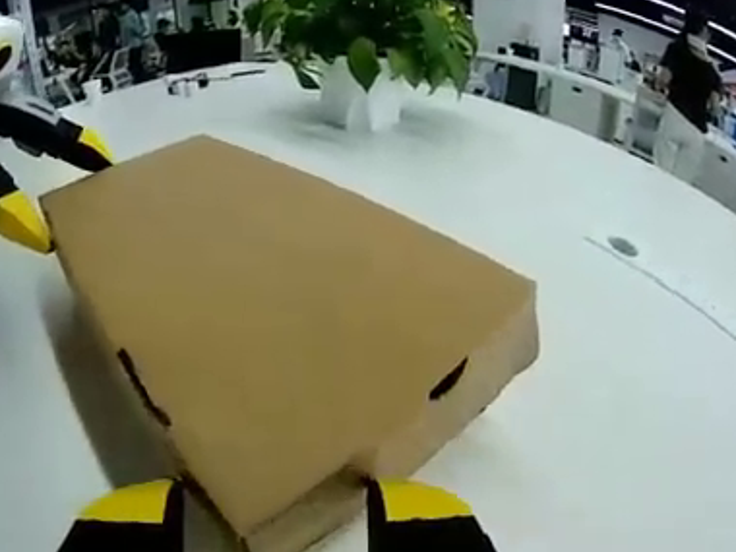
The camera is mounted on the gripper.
### For this photo, is the plant seen at (359, 31) or point (560, 425) closer to the camera?
point (560, 425)

### What's the front-to-back distance from the shoe box seen at (272, 312) to point (16, 206), relative to the camera in cm? Roughly is fine. Write numbers in words.
three centimetres

### Find the difference in distance from the camera, point (434, 214) versus point (49, 306). Answer in cm. Roughly is fine. Write numbers in words.
sixteen centimetres

### point (521, 460) or point (593, 107) nearer to camera
point (521, 460)

### What is the distance between the camera and point (415, 336) in cm? Roughly is fine. Write numbers in words.
fourteen centimetres

